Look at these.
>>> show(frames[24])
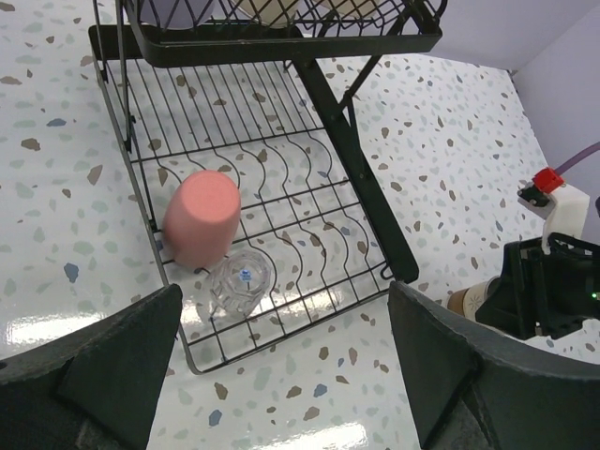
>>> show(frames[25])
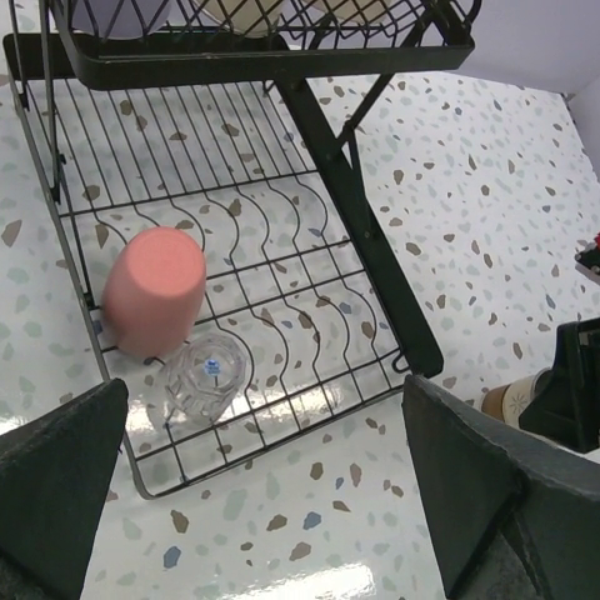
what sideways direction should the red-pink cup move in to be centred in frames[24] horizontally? right
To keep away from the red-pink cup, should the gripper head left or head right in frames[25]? right
